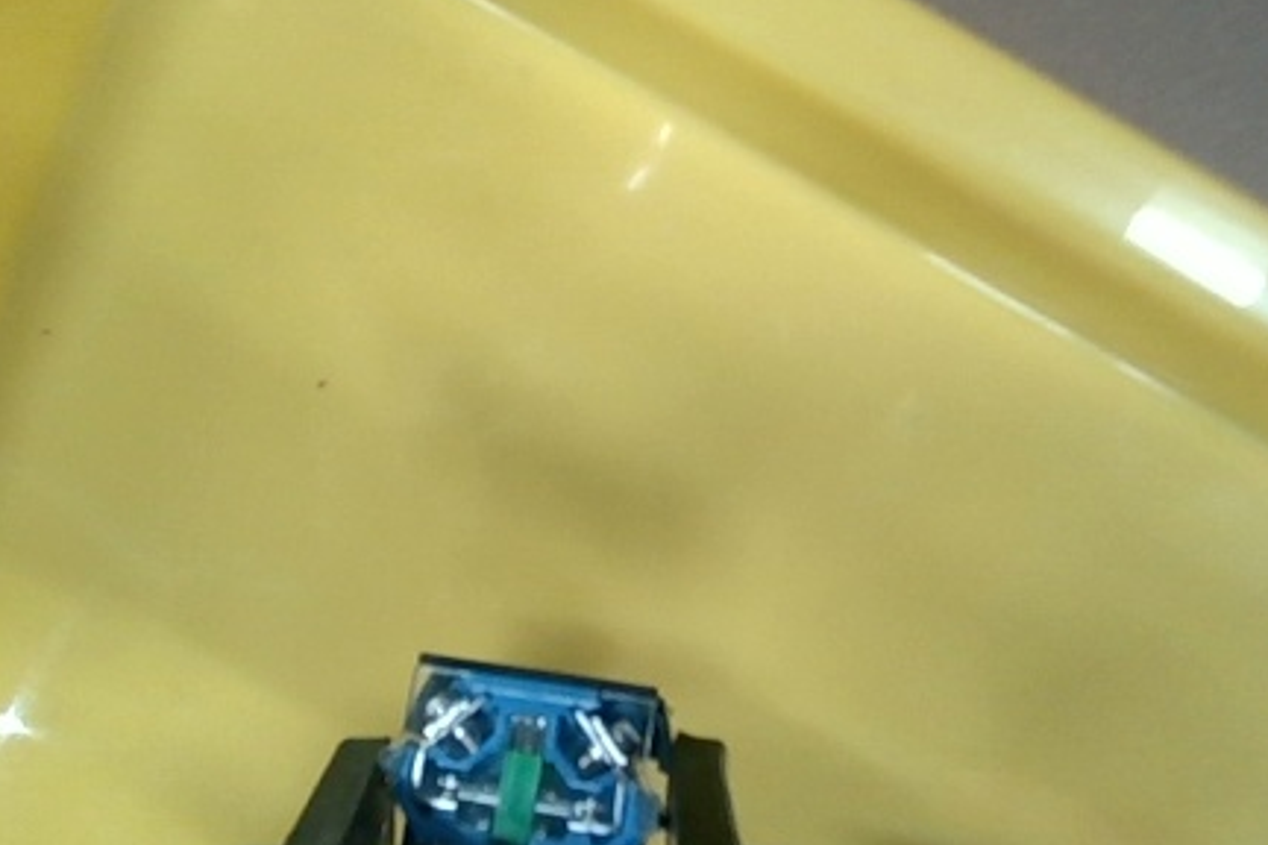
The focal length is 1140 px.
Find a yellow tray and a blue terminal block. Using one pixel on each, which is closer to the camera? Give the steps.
Yellow tray: pixel (330, 227), depth ≈ 17.0 cm
Blue terminal block: pixel (520, 770), depth ≈ 14.5 cm
Comparison: 14.5 < 17.0
Closer: blue terminal block
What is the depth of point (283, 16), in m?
0.162
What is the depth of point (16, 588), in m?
0.191
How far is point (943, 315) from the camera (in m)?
0.166
